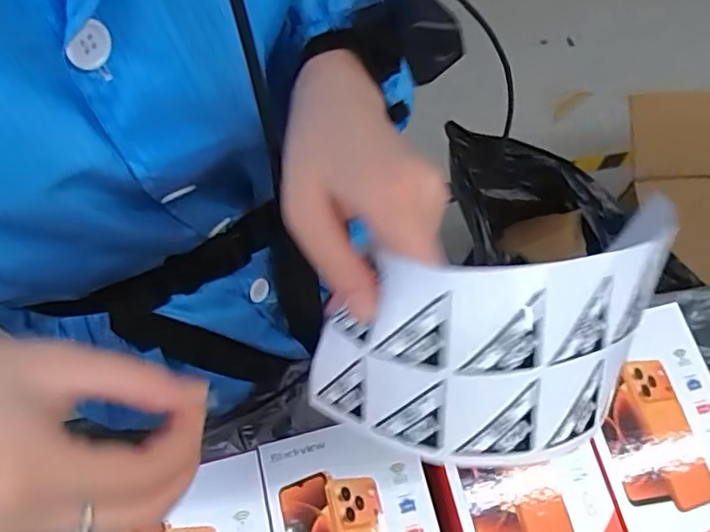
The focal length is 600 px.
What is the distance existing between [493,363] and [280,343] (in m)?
0.359

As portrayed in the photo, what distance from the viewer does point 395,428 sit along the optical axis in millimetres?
251

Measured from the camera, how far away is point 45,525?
0.208 meters

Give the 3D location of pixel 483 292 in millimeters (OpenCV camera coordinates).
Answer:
(49, 10, 224)

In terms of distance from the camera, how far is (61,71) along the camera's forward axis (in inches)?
10.04

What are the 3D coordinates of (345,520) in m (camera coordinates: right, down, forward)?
(-0.005, 0.145, 0.339)

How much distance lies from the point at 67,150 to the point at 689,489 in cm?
38.3

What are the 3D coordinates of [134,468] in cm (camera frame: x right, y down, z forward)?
(-8.1, 7.4, 22.4)

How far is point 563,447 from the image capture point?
0.797 feet

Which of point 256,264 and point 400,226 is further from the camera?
point 256,264

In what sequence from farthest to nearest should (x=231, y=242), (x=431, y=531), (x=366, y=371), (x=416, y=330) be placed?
(x=231, y=242) → (x=431, y=531) → (x=366, y=371) → (x=416, y=330)

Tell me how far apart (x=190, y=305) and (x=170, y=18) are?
0.260 m

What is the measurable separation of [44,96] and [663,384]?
0.372 meters

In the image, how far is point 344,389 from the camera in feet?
0.881

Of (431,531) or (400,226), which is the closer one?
(400,226)

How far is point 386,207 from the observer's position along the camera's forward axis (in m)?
0.236

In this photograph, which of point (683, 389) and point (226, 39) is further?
point (683, 389)

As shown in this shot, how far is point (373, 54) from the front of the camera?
30.5cm

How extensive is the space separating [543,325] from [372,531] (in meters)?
0.180

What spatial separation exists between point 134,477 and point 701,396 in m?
0.332

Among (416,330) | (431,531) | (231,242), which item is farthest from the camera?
(231,242)

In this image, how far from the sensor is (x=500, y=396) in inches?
9.12

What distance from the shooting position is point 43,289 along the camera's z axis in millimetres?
368
